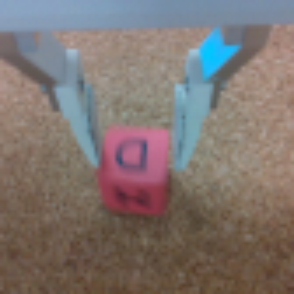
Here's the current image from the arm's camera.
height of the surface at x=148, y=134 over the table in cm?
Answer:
Roughly 4.6 cm.
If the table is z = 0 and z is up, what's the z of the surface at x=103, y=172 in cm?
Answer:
Roughly 4.0 cm.
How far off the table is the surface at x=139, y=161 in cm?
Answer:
Roughly 4.4 cm.
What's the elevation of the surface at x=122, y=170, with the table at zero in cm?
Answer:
Roughly 4.3 cm.
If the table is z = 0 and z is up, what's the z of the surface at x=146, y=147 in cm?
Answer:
Roughly 4.5 cm.
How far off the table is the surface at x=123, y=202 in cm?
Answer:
Roughly 1.7 cm.
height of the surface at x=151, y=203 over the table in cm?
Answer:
Roughly 2.0 cm.
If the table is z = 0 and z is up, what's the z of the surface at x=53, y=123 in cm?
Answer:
Roughly 0.0 cm.
